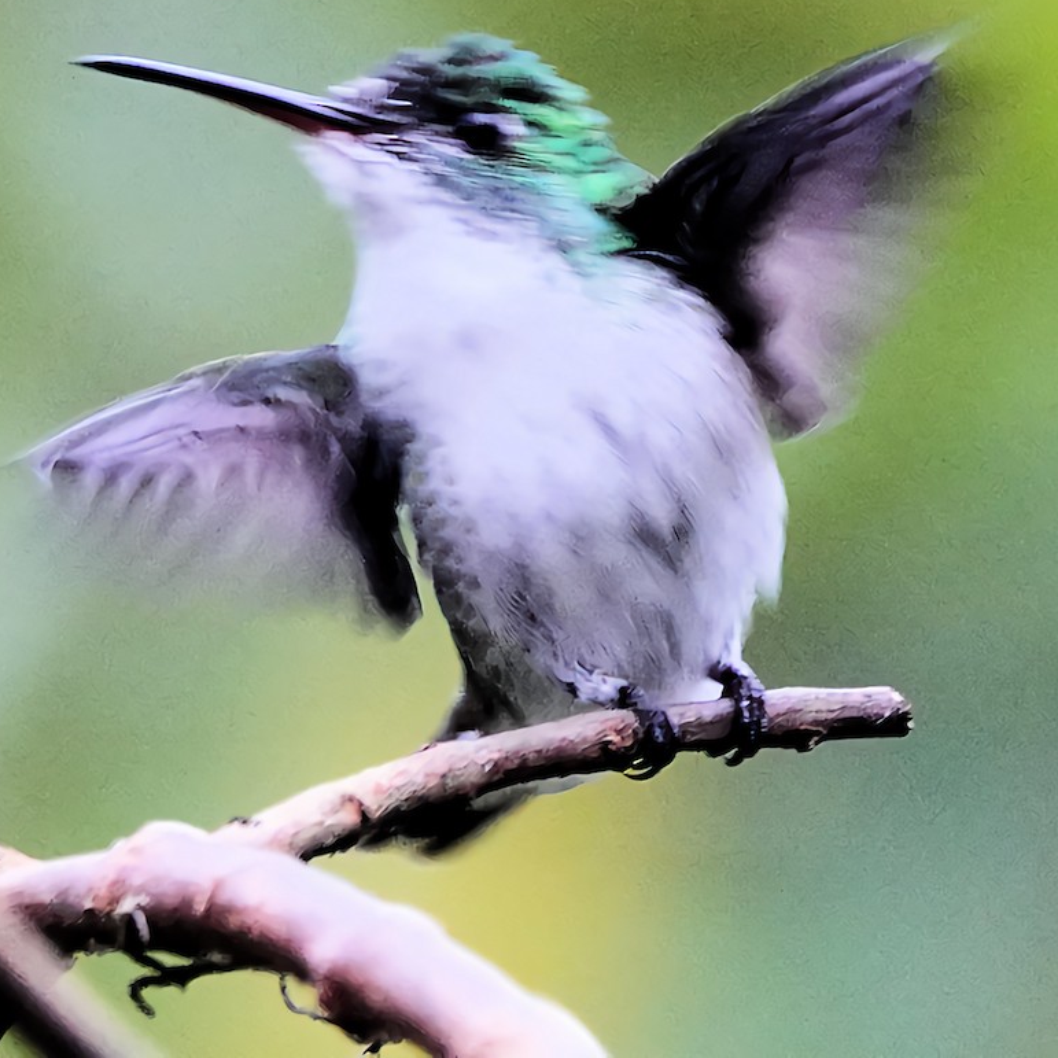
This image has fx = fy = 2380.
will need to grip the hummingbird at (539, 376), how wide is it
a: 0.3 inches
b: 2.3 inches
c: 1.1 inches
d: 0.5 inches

b

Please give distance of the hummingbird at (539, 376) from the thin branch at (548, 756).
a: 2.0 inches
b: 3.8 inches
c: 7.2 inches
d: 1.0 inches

d

